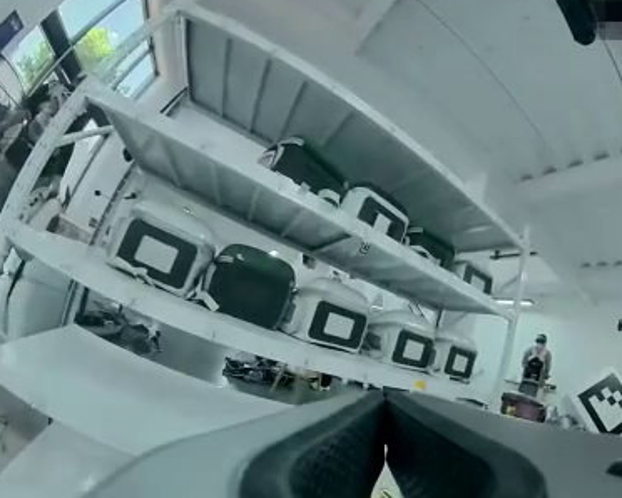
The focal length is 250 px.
Input: I need to know: is point (427, 368) nearer the camera than point (263, 393) is? (Y/N)
Output: Y
Input: From where this photo was taken, how far away is point (290, 373)?
Output: The depth of point (290, 373) is 265 centimetres.
Input: How far away does point (321, 234) sit from the point where this was shot?
Output: The camera sees point (321, 234) at a depth of 105 centimetres.
Input: How far does the camera sit from point (565, 199)?
Output: Measured from the camera, point (565, 199) is 165 centimetres away.
Input: What's the distance to point (246, 57) from the camera position?
Output: The distance between the lens and point (246, 57) is 86 centimetres.
Input: Between point (321, 234) and point (565, 199), what's the distance?
Output: distance from point (321, 234) to point (565, 199) is roughly 253 centimetres
